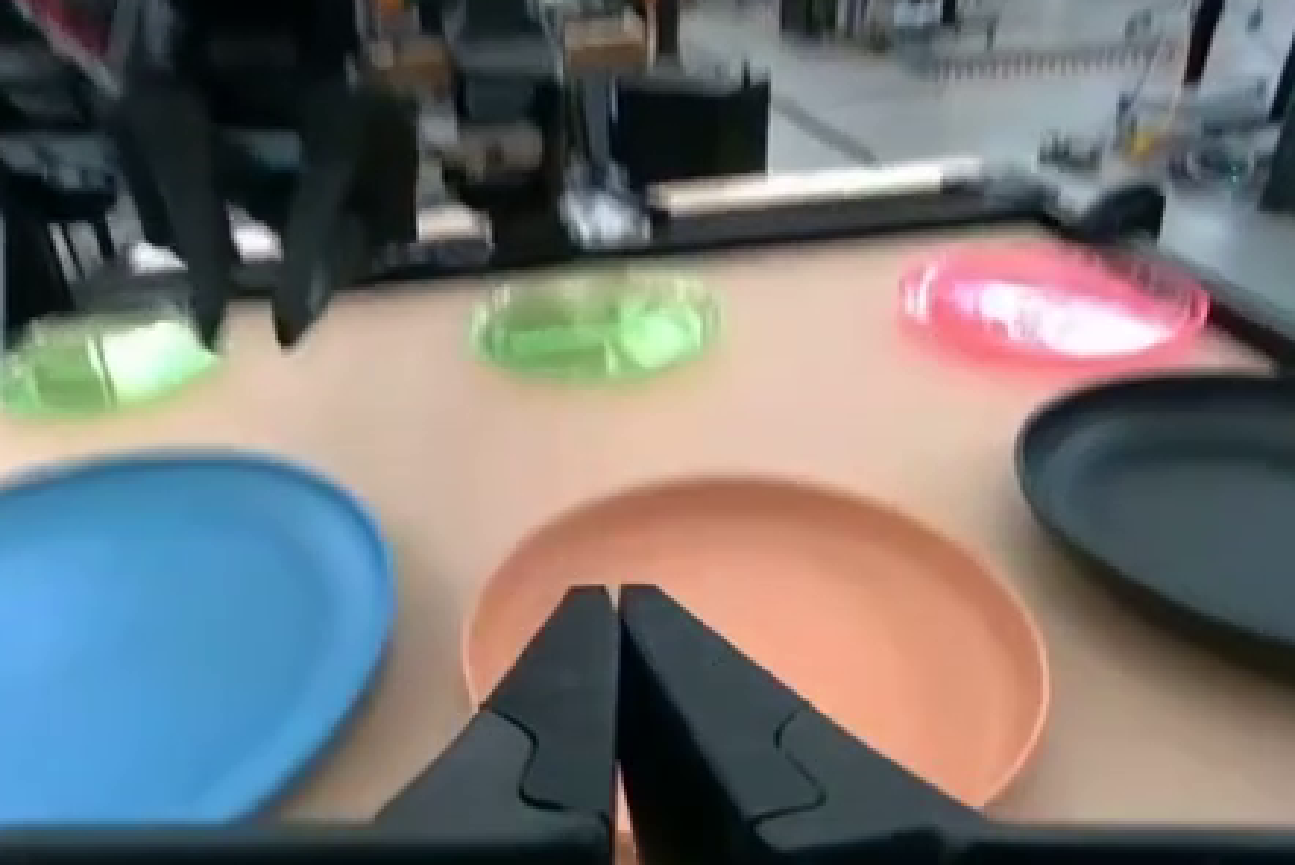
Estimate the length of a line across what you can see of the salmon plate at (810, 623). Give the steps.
True size: about 19.4 cm
Opposite edges: (503, 564), (1048, 675)
Size in the image = sqrt((1048 - 503)^2 + (675 - 564)^2) = 556 px
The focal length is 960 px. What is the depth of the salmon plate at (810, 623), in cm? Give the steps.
Distance = focal length * true size / size in the image = 960 * 19.4 / 556 = 33.5 cm
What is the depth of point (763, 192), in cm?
76.4
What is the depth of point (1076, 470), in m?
0.401
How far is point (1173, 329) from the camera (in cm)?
51.4
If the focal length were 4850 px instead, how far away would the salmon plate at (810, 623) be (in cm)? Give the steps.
Distance = focal length * true size / size in the image = 4850 * 19.4 / 556 = 169.2 cm
